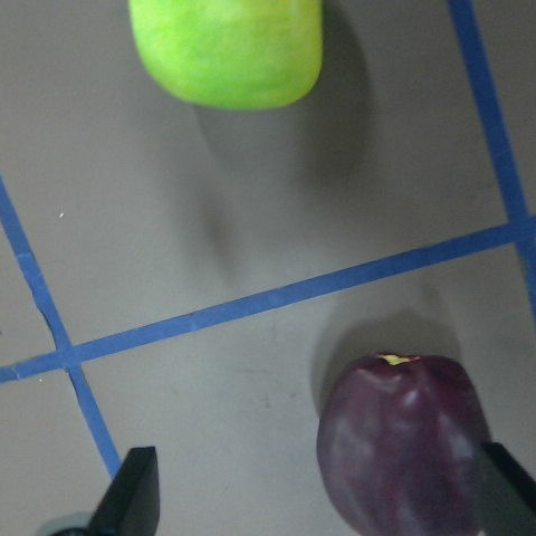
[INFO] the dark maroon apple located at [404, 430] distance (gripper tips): 6.1 cm
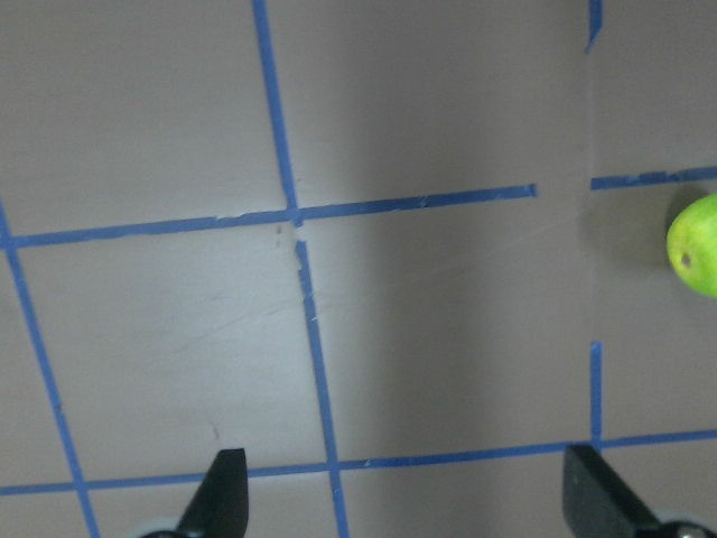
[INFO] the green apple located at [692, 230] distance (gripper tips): 32.5 cm
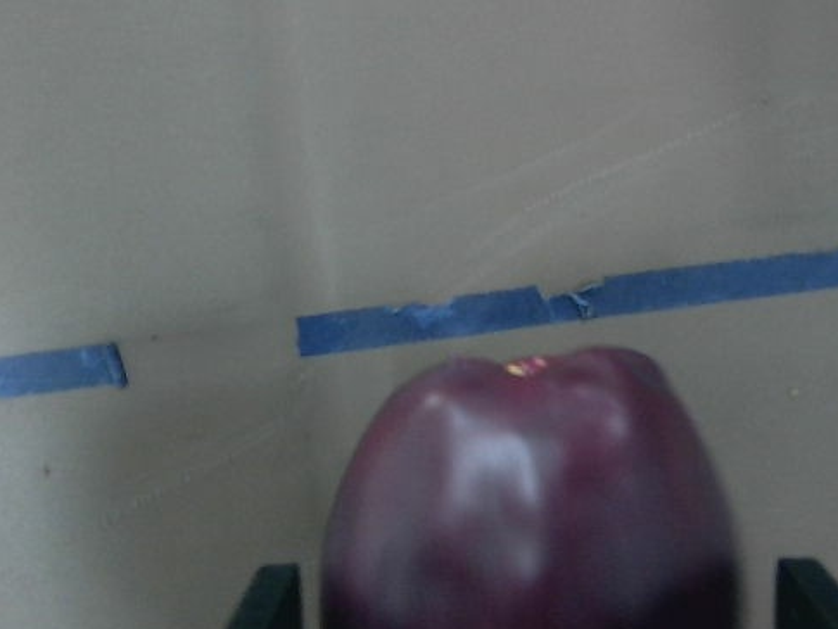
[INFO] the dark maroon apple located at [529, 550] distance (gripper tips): 1.2 cm
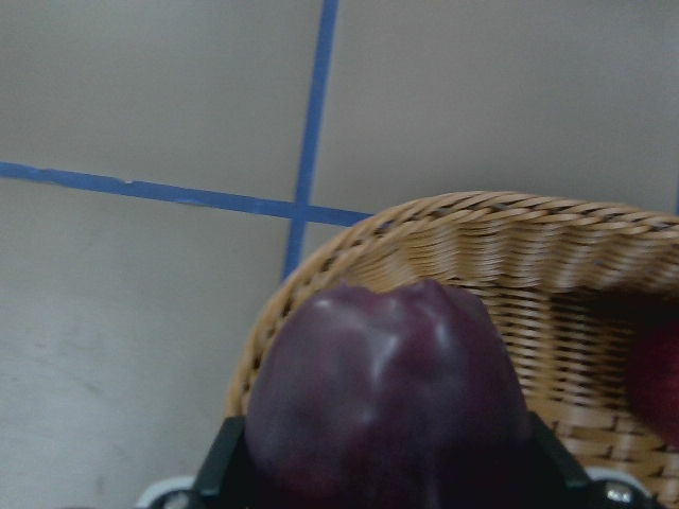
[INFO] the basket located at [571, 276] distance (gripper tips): 16.8 cm
